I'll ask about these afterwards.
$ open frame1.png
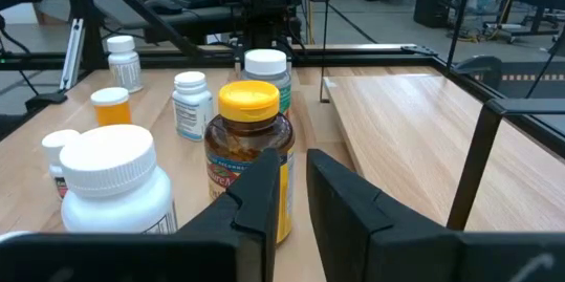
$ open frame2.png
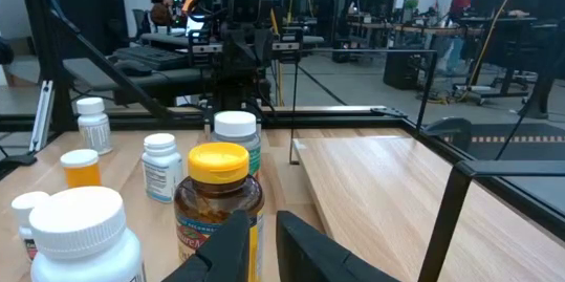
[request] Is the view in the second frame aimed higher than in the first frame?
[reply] Yes
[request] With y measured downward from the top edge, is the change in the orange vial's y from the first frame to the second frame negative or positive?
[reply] Positive
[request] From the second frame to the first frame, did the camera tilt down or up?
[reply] Down
